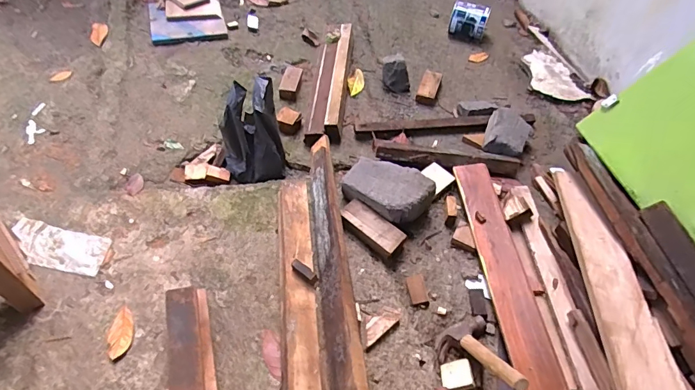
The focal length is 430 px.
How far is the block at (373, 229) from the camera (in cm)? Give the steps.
Endpoints: (345, 205), (397, 249)
Actual size ≈ 16.0 cm
Size in the image = √((397 - 345)² + (249 - 205)²) = 68 px
Distance from the camera = focal length × actual size / size in the image = 430 × 16.0 / 68 = 101.2 cm
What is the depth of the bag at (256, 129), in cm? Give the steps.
Endpoints: (235, 80), (253, 183)
Actual size ≈ 26.3 cm
Size in the image = √((253 - 235)² + (183 - 80)²) = 105 px
Distance from the camera = focal length × actual size / size in the image = 430 × 26.3 / 105 = 107.7 cm
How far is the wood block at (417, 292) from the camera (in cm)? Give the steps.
Endpoints: (414, 274), (424, 306)
Actual size ≈ 7.3 cm
Size in the image = √((424 - 414)² + (306 - 274)²) = 34 px
Distance from the camera = focal length × actual size / size in the image = 430 × 7.3 / 34 = 92.3 cm
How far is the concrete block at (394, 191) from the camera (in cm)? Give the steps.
Endpoints: (351, 167), (428, 209)
Actual size ≈ 21.0 cm
Size in the image = √((428 - 351)² + (209 - 167)²) = 88 px
Distance from the camera = focal length × actual size / size in the image = 430 × 21.0 / 88 = 102.6 cm
